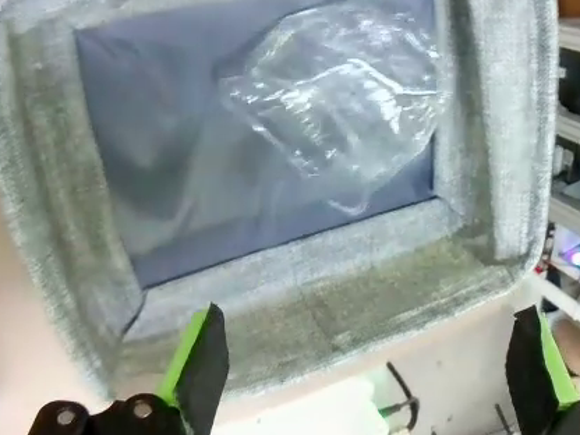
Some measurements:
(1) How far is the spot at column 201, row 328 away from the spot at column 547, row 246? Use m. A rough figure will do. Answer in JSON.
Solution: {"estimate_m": 2.11}
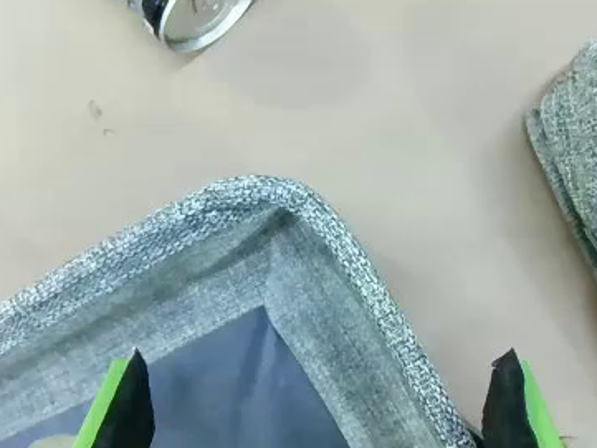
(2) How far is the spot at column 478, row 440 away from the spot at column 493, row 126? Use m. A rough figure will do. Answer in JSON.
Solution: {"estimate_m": 0.14}
